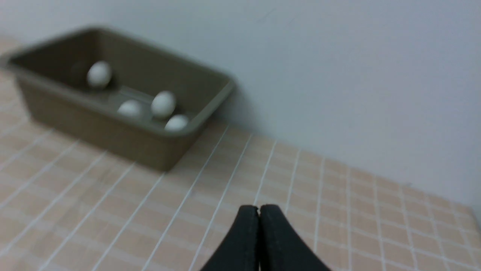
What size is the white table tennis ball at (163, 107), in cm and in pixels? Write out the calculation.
True span ≈ 5.0 cm
Opposite edges: (163, 91), (163, 118)
Span in pixels = 118 − 91 = 27 px
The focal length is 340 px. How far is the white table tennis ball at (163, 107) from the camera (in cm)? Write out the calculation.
Distance from the camera = focal length × true span / span in pixels = 340 × 5.0 / 27 = 63.0 cm
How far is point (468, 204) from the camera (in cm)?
62.3
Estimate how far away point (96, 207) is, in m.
0.43
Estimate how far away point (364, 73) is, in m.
0.56
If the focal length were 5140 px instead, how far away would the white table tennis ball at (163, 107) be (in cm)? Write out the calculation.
Distance from the camera = focal length × true span / span in pixels = 5140 × 5.0 / 27 = 951.9 cm
